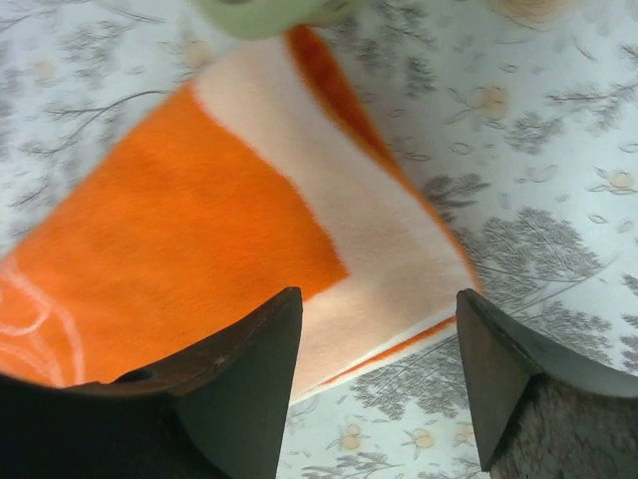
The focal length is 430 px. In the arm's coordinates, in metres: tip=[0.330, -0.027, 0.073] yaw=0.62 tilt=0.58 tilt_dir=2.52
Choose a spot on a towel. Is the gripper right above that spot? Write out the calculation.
Towel: pixel (248, 199)
Going straight down, the gripper lands at: (403, 243)
Error right in the picture ~ -0.079 m
Error up in the picture ~ 0.016 m
Picture right, in the arm's axes = (cos(yaw), sin(yaw)) = (cos(0.62), sin(0.62)) = (0.814, 0.581)
Picture up, in the arm's axes = (-sin(yaw), cos(yaw)) = (-0.581, 0.814)
Move = error right * picture right + error up * picture up = -0.079 * (0.814, 0.581) + 0.016 * (-0.581, 0.814) = (-0.074, -0.033) m
Goal = tip + move = (0.330, -0.027) + (-0.074, -0.033) = (0.256, -0.060) m
Length of the move = sqrt((-0.074)**2 + (-0.033)**2) = 0.081 m
Lined up (within 0.02 m)? 0.081 >= 0.02, so no
